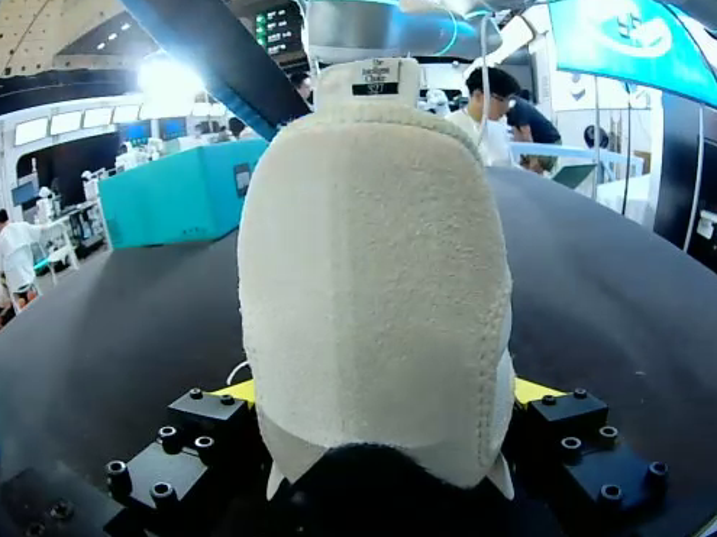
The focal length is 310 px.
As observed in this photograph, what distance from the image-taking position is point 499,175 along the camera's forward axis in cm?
69.3

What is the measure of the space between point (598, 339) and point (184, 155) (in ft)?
1.645

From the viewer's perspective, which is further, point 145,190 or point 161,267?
point 145,190

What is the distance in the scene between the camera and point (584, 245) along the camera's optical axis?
0.903ft

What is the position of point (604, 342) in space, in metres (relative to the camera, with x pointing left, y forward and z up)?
(-0.153, 0.143, -0.049)

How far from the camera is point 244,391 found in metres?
0.091

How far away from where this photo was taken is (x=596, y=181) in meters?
1.084

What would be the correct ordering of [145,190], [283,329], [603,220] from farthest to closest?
1. [145,190]
2. [603,220]
3. [283,329]

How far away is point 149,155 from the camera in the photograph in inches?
172.48

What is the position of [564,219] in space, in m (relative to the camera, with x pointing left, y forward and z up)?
(-0.288, 0.358, 0.069)

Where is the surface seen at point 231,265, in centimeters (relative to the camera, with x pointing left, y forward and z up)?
(14.4, 32.6, 0.3)

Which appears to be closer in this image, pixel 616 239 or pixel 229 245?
pixel 616 239

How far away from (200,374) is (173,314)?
98mm

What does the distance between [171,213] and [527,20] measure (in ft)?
19.335

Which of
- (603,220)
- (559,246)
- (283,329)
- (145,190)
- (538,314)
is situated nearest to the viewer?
(283,329)

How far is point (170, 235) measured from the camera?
0.429 metres

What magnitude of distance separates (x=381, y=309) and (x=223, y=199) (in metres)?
0.448

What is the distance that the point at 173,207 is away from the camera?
0.406 m

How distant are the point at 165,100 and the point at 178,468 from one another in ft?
21.851

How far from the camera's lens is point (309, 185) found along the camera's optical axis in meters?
0.054

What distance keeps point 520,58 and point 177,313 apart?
19.046ft

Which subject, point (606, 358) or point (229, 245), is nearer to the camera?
point (606, 358)

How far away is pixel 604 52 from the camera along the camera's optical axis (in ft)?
2.376
